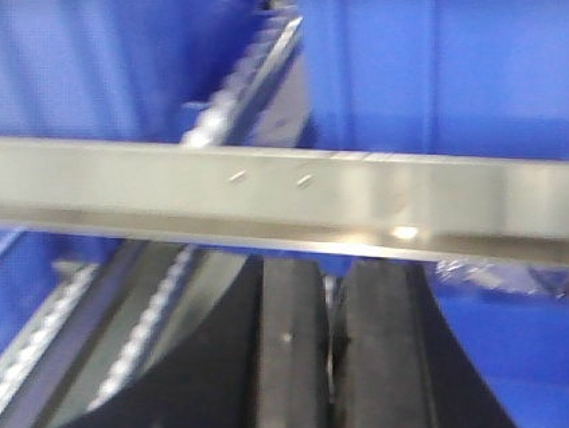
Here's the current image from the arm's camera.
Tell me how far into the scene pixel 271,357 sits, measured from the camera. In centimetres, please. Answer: 9.3 centimetres
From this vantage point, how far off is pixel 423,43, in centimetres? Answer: 47.3 centimetres
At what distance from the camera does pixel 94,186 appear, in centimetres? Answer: 58.9 centimetres
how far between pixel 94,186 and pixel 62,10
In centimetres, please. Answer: 15.3 centimetres
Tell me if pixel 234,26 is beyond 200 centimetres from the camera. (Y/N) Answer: N
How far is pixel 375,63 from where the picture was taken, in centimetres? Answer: 49.7 centimetres
